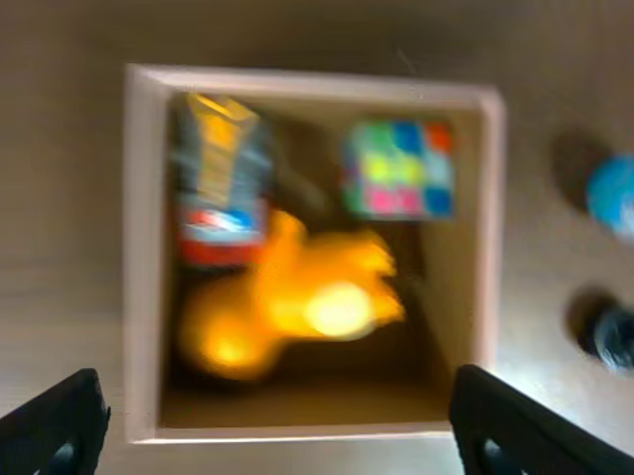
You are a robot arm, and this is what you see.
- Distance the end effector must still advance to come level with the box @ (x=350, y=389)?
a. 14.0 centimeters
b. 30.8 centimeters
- a.
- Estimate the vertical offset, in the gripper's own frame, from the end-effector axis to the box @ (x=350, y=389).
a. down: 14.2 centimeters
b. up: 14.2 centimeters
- a.
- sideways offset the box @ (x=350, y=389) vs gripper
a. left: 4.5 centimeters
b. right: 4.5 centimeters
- b.
